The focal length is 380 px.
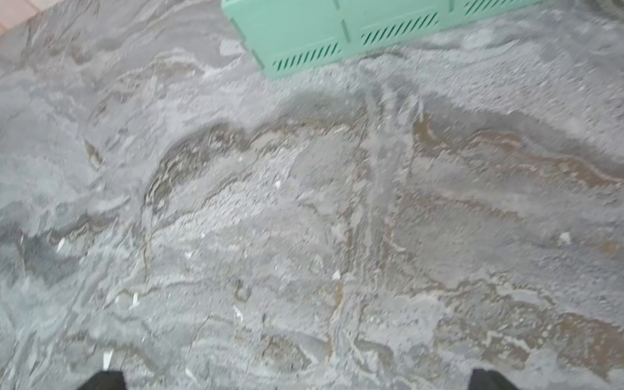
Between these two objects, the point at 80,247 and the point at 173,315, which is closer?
the point at 173,315

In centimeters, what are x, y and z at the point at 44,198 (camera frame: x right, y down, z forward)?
(-29.8, 0.3, 41.0)

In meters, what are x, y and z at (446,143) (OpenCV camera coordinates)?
(0.098, -0.036, 0.278)

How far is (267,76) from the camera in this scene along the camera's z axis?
0.344m

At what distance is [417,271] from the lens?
258mm

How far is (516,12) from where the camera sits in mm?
291

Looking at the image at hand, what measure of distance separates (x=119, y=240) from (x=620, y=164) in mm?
395

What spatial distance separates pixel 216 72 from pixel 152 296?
210mm

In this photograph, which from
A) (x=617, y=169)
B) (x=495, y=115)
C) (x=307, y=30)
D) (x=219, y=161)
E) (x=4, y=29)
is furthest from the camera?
(x=4, y=29)

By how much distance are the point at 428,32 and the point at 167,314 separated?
30.5cm

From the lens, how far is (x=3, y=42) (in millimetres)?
557

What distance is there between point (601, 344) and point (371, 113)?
199 mm

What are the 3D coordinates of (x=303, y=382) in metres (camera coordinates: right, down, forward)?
(-0.006, 0.117, 0.259)

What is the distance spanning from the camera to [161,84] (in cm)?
40.2

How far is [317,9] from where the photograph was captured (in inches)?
11.02

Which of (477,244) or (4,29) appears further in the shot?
(4,29)

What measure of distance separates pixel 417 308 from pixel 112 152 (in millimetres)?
336

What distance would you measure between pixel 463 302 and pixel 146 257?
261mm

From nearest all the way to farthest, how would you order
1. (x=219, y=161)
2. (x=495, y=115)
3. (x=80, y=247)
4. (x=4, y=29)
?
(x=495, y=115) → (x=219, y=161) → (x=80, y=247) → (x=4, y=29)

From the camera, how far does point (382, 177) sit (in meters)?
0.286

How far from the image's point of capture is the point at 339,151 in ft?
1.000

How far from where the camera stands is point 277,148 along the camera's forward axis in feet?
1.067

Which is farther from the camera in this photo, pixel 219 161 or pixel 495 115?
pixel 219 161
